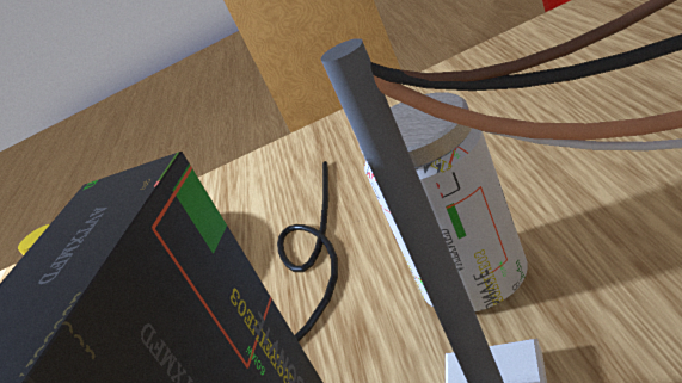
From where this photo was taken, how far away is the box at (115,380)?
218 mm
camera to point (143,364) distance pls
234 mm
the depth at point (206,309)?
281 mm
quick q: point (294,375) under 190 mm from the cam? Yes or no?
no
